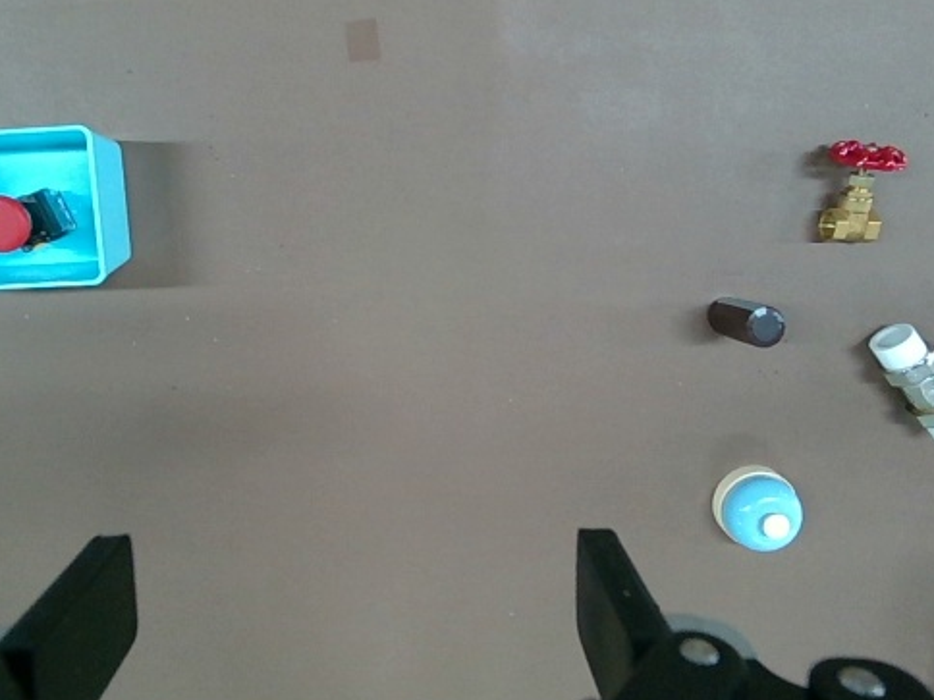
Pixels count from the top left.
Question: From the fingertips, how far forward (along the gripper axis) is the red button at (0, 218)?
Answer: 34.0 cm in the pointing direction.

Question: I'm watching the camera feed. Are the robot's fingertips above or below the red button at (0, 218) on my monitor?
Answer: In the 2D image, the robot's fingertips are below the red button at (0, 218).

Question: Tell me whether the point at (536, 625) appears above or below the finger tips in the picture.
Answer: In the picture, the point at (536, 625) is below the finger tips.

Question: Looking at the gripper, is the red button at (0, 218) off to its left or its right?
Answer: For the red button at (0, 218), it's left.

